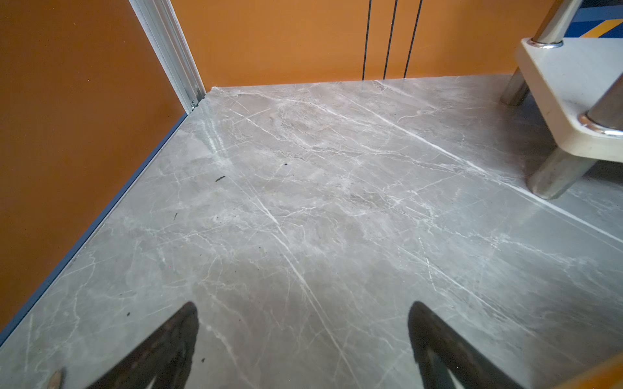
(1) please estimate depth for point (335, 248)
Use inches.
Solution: About 7.3in
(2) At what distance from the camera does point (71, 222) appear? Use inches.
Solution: About 9.0in
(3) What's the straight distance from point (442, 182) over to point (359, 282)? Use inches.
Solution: About 5.3in
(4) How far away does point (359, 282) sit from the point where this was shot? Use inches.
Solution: About 6.6in
